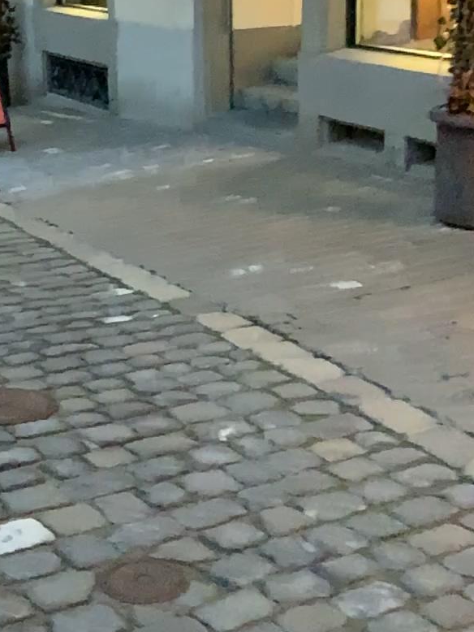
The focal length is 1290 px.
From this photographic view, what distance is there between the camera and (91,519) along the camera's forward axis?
3.10 m

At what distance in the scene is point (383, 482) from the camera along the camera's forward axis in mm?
3305

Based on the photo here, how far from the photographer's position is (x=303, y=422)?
12.2ft

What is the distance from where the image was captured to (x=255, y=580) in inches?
111

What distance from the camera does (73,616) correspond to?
267cm
